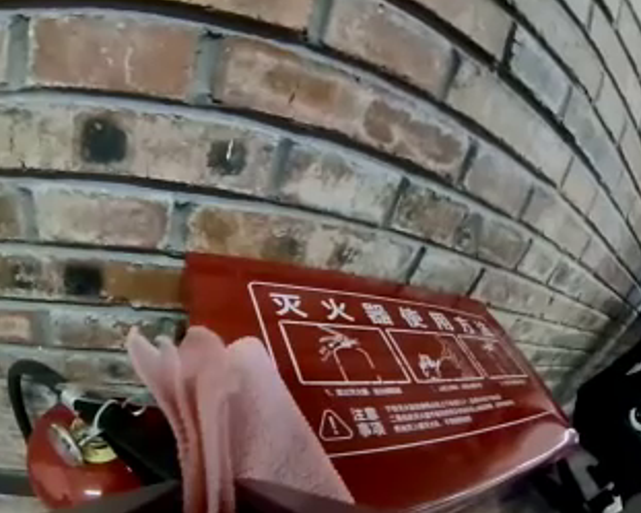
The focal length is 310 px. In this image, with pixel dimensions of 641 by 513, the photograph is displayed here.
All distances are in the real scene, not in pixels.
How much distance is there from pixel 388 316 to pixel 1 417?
0.473 m

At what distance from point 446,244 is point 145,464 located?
13.81 inches

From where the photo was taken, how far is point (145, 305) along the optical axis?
0.805ft

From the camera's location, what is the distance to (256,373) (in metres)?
0.123

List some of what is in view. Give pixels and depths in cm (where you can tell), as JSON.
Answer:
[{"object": "box", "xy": [407, 384], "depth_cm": 19.7}, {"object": "cloth", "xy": [231, 425]}, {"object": "brick wall", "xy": [151, 79], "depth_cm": 17.7}, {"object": "red fire extinguisher", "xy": [81, 450], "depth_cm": 13.0}]

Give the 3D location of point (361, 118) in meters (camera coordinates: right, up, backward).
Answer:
(0.035, 0.106, -0.254)

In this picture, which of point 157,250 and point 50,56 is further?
point 157,250

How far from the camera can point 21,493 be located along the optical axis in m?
0.271

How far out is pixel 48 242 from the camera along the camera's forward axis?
0.182 metres

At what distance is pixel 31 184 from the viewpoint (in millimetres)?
161

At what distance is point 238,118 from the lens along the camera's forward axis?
0.214 metres

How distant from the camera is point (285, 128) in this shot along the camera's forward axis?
23.3 centimetres

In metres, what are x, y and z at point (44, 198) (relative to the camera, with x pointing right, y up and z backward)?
(-0.191, 0.055, -0.170)

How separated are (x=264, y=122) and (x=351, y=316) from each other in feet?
0.496

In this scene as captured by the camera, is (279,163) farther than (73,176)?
Yes

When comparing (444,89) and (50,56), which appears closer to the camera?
(50,56)

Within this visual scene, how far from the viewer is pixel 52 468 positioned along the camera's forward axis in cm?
12.6

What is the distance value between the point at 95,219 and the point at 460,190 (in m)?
0.335
